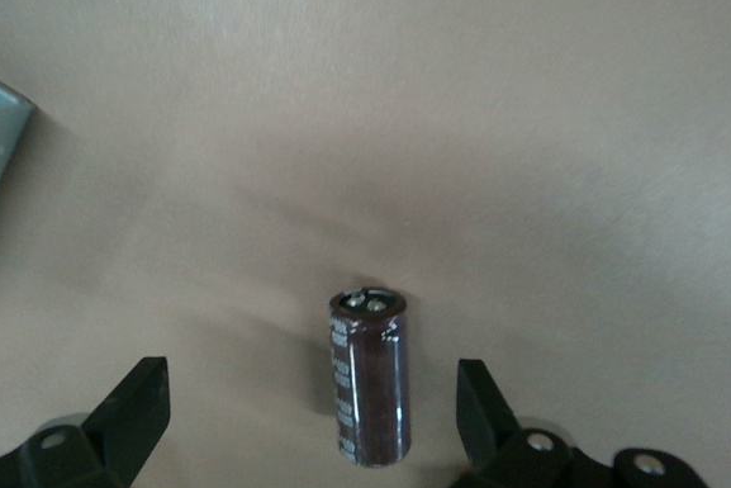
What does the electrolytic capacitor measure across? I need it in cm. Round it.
About 3 centimetres
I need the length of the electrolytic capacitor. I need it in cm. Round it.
About 7 centimetres
